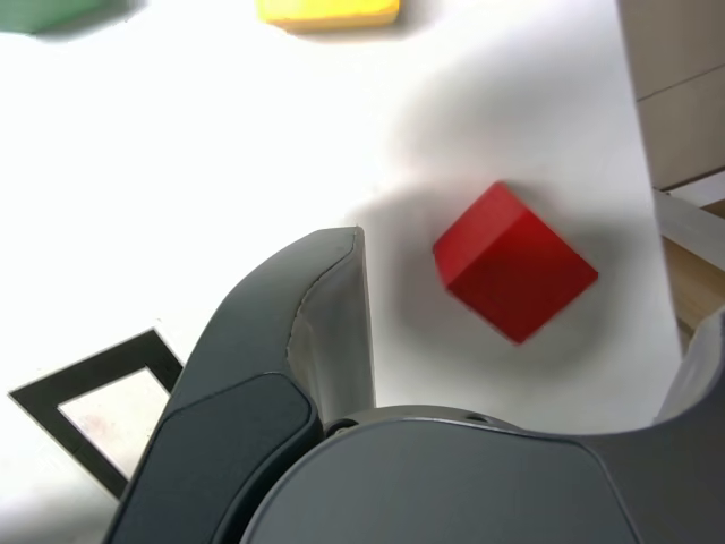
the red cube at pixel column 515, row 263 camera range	155 mm
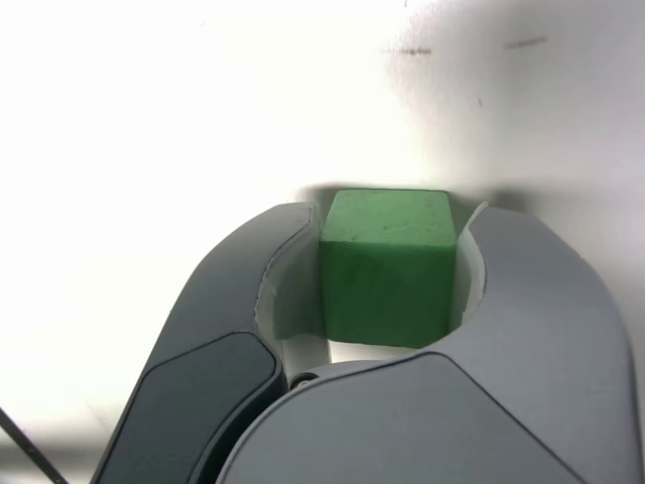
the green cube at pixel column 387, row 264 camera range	112 mm
